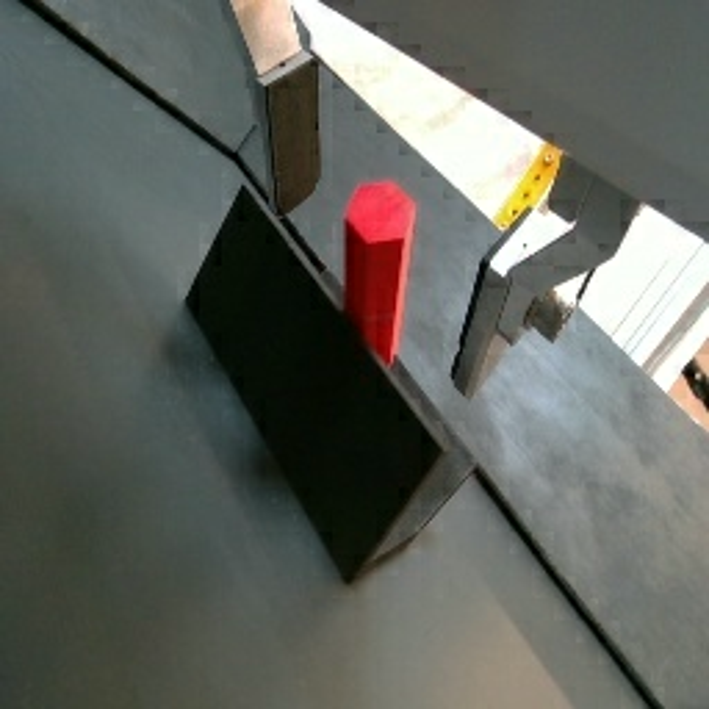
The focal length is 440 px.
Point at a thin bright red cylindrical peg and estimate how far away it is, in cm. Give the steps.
Position in the image: (380, 217)
Endpoints: (347, 272), (405, 272)
Size in the image = 405 - 347 = 58 px
True size ≈ 1.9 cm
Depth = focal length · true size / size in the image = 440 · 1.9 / 58 = 14.4 cm
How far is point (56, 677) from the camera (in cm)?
7.3
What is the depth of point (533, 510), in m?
0.340
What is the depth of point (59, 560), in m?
0.086
